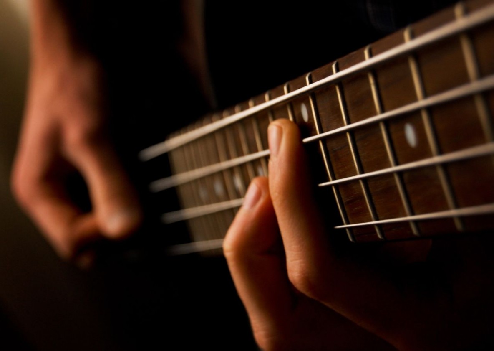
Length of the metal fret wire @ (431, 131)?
52 millimetres

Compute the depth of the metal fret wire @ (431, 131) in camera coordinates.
162 millimetres

